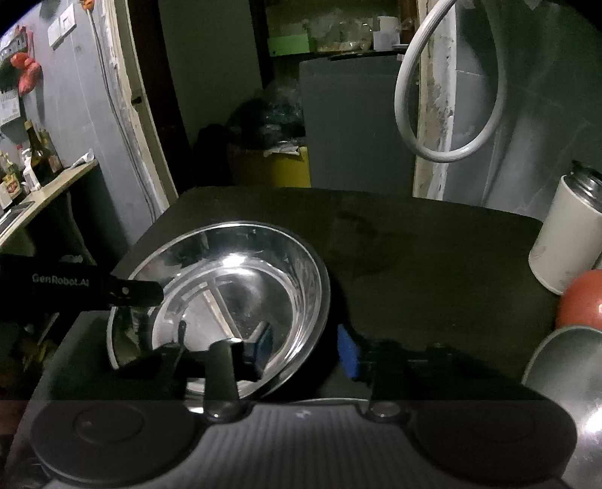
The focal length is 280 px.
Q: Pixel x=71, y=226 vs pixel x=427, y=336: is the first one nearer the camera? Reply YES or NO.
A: NO.
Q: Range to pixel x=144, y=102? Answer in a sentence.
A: Pixel x=144, y=102 is at a depth of 58.9 centimetres.
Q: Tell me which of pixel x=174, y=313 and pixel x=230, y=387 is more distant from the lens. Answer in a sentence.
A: Measured from the camera, the farther of pixel x=174, y=313 and pixel x=230, y=387 is pixel x=174, y=313.
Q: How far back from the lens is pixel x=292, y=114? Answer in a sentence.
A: Looking through the camera, pixel x=292, y=114 is about 136.2 centimetres away.
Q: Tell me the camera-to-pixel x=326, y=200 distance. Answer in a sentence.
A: From where the picture was taken, pixel x=326, y=200 is about 30.9 centimetres away.
